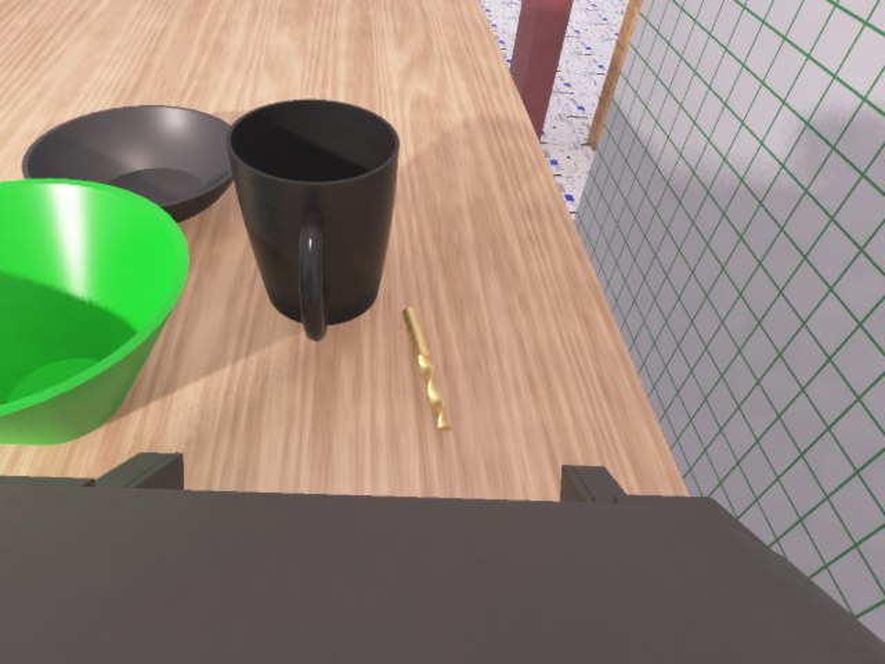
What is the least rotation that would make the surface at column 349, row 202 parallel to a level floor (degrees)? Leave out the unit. 89
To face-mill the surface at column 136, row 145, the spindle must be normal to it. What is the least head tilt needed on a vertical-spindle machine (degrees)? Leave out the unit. 46
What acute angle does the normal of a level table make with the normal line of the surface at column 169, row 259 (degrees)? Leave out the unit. 61
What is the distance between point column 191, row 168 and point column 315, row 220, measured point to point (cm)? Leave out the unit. 21
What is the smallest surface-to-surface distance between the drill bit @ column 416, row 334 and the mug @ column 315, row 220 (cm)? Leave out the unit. 2
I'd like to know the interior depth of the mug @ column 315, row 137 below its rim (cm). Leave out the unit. 10
